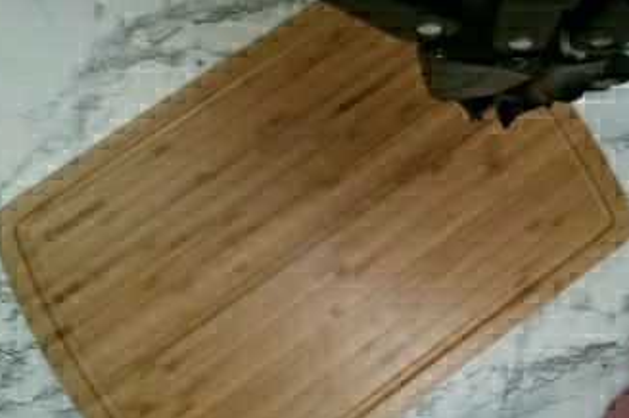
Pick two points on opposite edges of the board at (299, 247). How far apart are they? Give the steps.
Real size: about 36.7 cm
Opposite edges: (71, 398), (489, 123)
Size in pixels = sqrt((489 - 71)^2 + (398 - 123)^2) = 500 px
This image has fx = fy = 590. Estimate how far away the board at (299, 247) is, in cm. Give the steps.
Distance from the camera = focal length * real size / size in pixels = 590 * 36.7 / 500 = 43.3 cm
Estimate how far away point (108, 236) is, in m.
0.436
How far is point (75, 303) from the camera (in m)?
0.430
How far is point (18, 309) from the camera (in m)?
0.438
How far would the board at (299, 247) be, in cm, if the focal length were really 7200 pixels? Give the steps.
Distance from the camera = focal length * real size / size in pixels = 7200 * 36.7 / 500 = 528.5 cm
